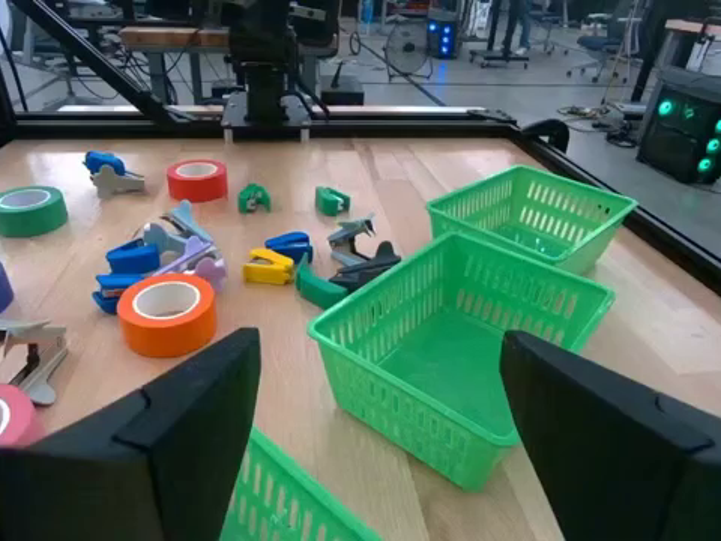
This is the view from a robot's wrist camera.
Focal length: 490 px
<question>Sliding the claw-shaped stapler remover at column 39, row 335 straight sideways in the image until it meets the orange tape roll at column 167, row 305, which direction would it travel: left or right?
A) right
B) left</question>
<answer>A)</answer>
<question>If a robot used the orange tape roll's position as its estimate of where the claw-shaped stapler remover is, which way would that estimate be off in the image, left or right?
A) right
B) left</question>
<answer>A)</answer>
